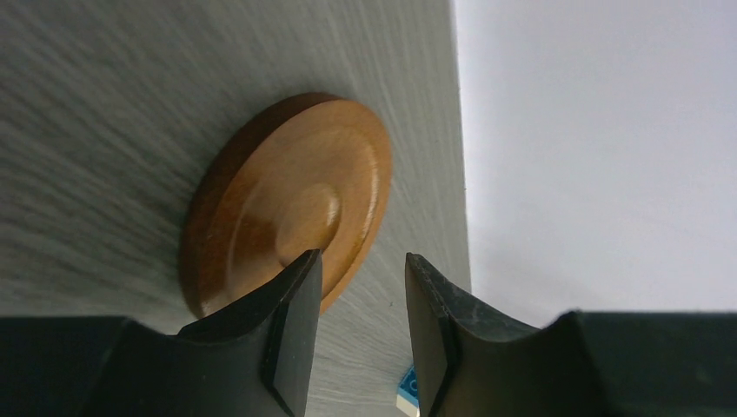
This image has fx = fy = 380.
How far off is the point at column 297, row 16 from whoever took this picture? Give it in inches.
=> 4.7 inches
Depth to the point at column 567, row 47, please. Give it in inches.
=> 8.1 inches
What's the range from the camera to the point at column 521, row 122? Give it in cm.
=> 27.3 centimetres
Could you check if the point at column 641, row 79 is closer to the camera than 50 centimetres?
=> yes
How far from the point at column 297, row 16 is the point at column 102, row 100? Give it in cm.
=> 6.3 centimetres
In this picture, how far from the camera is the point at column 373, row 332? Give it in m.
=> 0.299 metres
